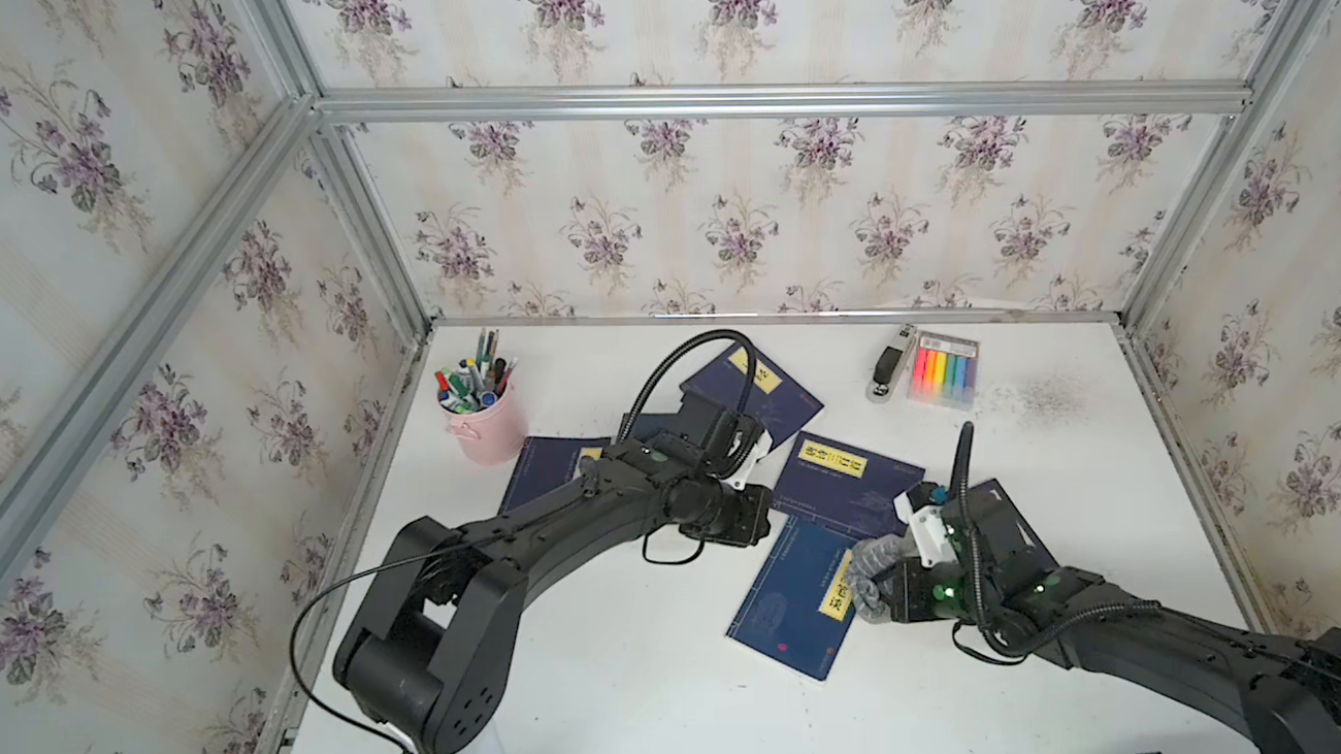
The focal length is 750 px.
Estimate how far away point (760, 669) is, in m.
0.874
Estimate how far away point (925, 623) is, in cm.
78.3
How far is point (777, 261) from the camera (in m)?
1.206
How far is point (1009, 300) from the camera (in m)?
1.280
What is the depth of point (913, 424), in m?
1.113
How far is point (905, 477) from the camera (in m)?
1.029
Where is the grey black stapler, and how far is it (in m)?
(888, 373), 1.099 m
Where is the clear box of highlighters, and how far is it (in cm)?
(944, 369), 115.9 cm
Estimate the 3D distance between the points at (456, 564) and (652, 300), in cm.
79.6
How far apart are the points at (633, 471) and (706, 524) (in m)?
0.155
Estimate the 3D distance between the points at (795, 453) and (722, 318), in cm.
33.1
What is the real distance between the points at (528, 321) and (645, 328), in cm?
20.1
